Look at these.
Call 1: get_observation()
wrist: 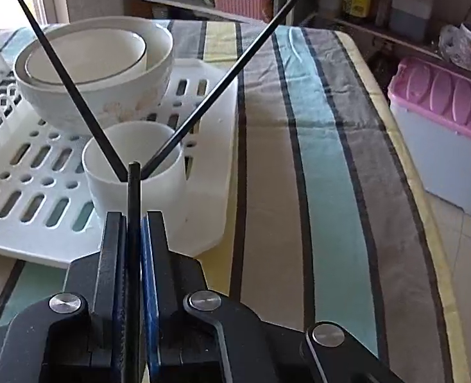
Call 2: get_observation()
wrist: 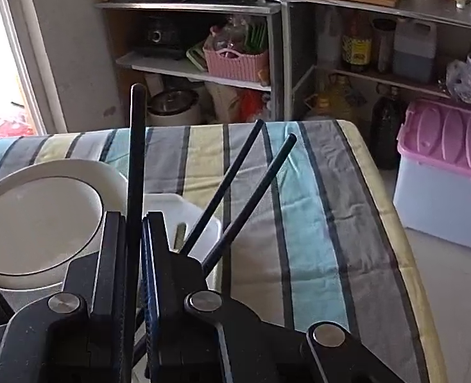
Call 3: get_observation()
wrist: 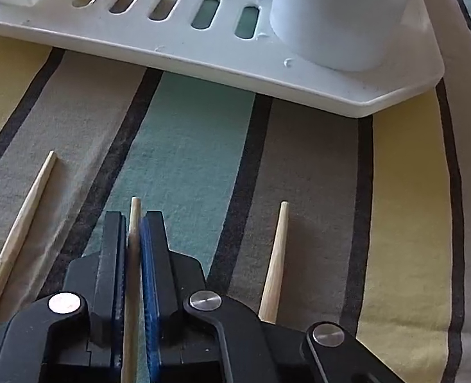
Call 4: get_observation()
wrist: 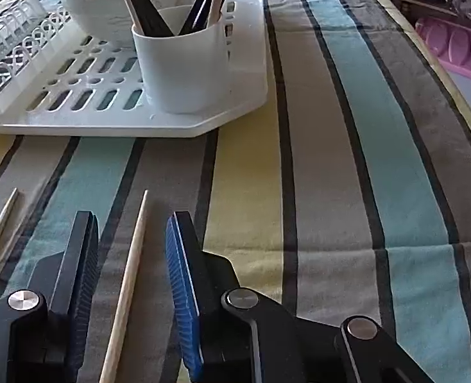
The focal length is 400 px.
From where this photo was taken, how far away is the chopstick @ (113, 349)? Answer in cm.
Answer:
17.2
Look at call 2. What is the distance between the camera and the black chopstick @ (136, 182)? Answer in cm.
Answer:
11.7
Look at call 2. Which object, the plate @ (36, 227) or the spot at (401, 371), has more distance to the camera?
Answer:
plate @ (36, 227)
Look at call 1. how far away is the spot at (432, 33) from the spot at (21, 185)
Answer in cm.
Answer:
152.4
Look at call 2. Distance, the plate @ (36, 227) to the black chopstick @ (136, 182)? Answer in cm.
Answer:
24.1
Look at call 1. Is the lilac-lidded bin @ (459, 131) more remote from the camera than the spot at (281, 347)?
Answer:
Yes
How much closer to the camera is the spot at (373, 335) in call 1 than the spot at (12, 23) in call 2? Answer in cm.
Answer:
88.8
